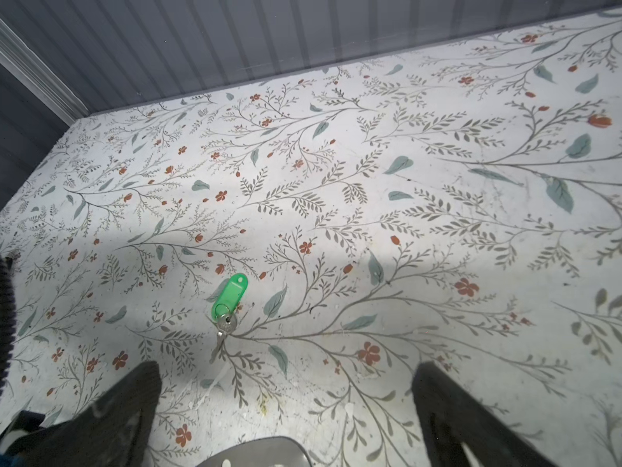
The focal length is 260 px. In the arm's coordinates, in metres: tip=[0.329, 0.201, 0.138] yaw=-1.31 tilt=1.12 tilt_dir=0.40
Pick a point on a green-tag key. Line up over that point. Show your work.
Green-tag key: pixel (228, 299)
Where the gripper would land: (335, 404)
Error right in the image ≈ -0.096 m
Error up in the image ≈ 0.087 m
Image right, in the arm's axes = (cos(yaw), sin(yaw)) = (cos(-1.31), sin(-1.31)) = (0.258, -0.966)
Image up, in the arm's axes = (-sin(yaw), cos(yaw)) = (0.966, 0.258)
Move = error right * image right + error up * image up = -0.096 * (0.258, -0.966) + 0.087 * (0.966, 0.258) = (0.059, 0.115) m
Target = tip + move = (0.329, 0.201) + (0.059, 0.115) = (0.388, 0.316) m
Length of the move = sqrt(0.059^2 + 0.115^2) = 0.129 m
Already lined up (within 0.02 m)? 0.129 >= 0.02, so no
